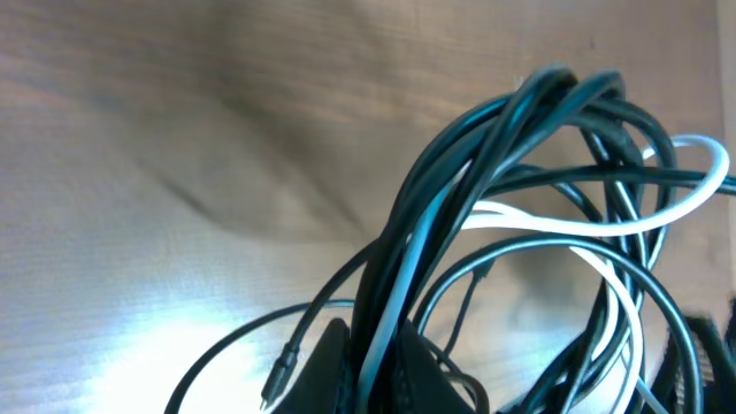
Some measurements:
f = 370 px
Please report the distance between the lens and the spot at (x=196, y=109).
10.1 inches.
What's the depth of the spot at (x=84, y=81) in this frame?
8.9 inches.
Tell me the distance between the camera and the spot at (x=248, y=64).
10.8 inches.
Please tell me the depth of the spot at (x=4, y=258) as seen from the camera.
8.3 inches.
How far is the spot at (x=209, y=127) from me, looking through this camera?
10.3 inches.
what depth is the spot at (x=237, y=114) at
10.6 inches.
